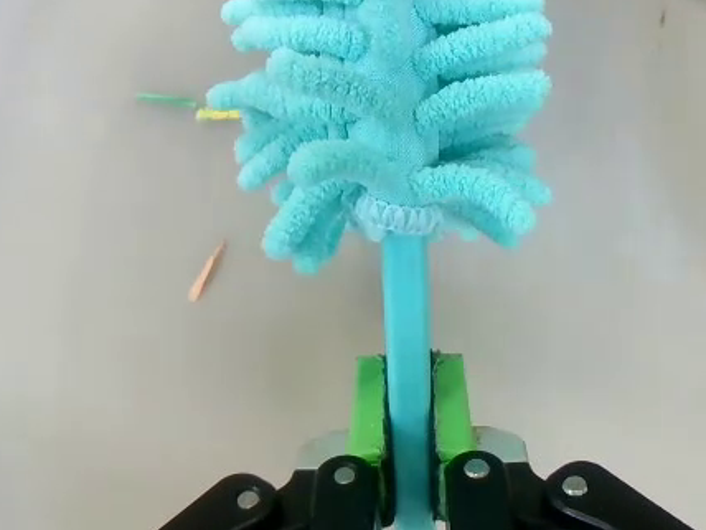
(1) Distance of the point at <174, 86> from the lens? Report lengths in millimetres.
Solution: 250 millimetres
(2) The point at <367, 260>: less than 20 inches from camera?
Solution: yes
